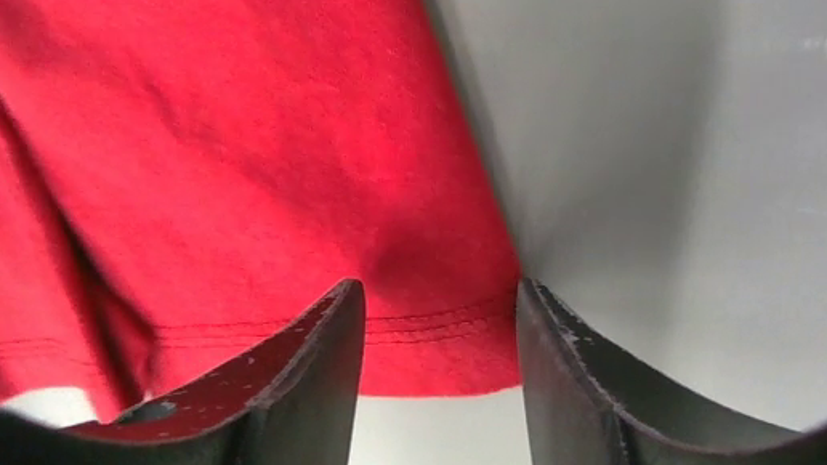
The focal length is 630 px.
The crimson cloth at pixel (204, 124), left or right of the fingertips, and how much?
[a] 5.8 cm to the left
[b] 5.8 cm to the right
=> a
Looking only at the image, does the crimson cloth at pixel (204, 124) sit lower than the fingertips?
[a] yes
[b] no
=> b
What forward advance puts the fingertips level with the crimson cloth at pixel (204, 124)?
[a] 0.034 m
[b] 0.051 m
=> a
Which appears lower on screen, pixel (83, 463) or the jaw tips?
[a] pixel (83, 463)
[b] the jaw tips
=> a
